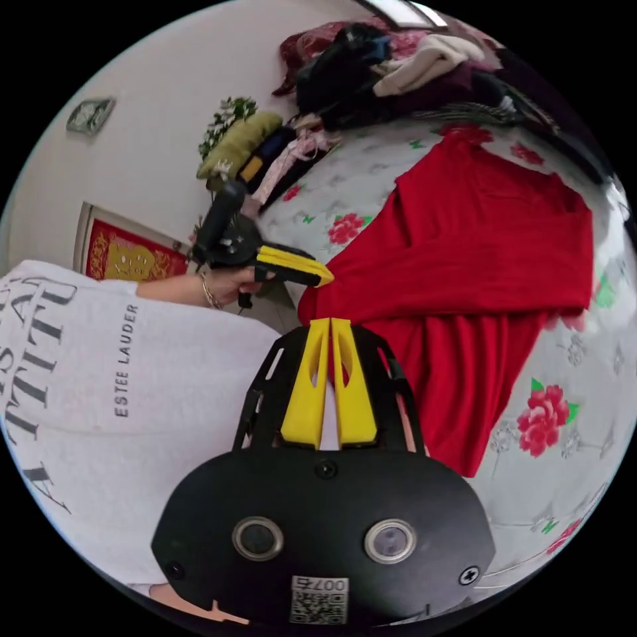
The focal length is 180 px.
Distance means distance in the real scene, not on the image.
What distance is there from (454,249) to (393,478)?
0.822 feet

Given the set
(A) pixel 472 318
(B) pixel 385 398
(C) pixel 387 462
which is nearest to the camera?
(C) pixel 387 462

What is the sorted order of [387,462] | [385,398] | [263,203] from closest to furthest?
1. [387,462]
2. [385,398]
3. [263,203]

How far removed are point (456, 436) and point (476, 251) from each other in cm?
21.0

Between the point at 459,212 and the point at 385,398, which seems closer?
the point at 385,398

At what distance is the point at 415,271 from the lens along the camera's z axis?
8.39 inches

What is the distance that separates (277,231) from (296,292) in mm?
224

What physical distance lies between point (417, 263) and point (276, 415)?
236mm

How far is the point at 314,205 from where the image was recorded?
0.39 meters

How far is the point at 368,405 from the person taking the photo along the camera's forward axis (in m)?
0.07

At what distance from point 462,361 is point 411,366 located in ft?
0.18

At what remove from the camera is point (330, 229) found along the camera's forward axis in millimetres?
337

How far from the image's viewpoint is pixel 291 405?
69mm

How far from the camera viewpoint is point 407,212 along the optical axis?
23.5cm

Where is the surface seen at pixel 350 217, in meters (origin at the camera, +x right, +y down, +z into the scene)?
(0.059, -0.204, 0.316)

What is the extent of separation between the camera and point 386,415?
6.2 centimetres

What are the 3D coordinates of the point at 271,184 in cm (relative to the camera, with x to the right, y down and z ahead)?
(-14.6, -43.0, 46.5)

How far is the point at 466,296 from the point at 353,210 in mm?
260

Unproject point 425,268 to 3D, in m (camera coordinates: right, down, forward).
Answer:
(0.135, -0.071, 0.205)

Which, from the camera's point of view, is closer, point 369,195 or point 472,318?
point 472,318

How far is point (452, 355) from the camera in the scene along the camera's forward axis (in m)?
0.16

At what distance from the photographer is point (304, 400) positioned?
0.07 metres
